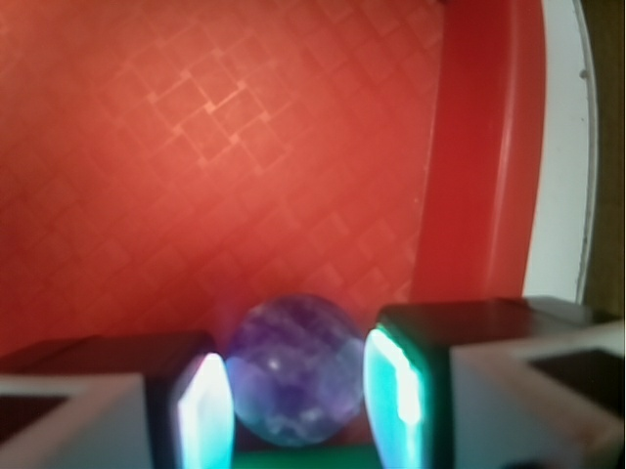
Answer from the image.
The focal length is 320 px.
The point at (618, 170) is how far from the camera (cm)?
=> 10.0 centimetres
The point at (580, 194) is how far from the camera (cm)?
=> 10.2 centimetres
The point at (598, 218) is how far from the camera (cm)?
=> 10.3 centimetres
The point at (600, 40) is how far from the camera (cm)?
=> 9.7 centimetres
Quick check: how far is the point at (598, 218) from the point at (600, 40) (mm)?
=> 64 millimetres
